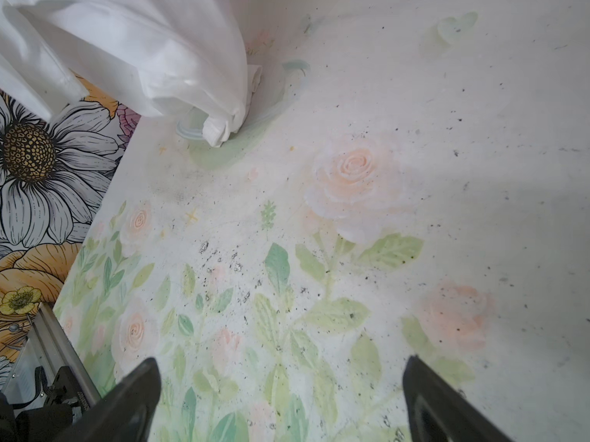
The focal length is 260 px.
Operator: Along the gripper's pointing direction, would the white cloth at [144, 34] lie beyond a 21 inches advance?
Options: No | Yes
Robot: No
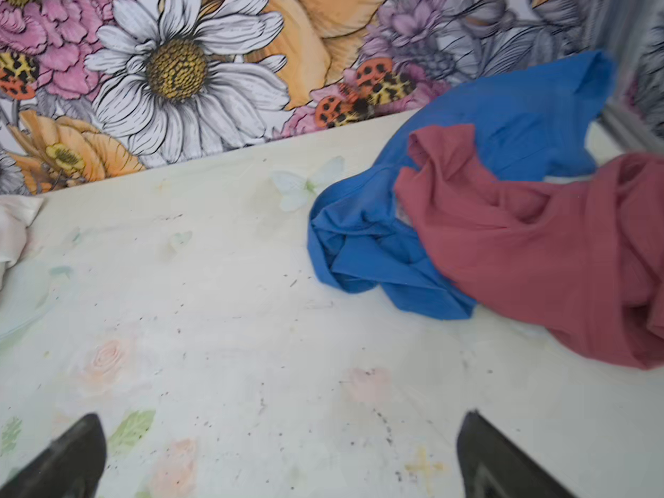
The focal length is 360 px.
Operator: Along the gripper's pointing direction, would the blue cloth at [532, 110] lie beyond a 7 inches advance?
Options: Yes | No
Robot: Yes
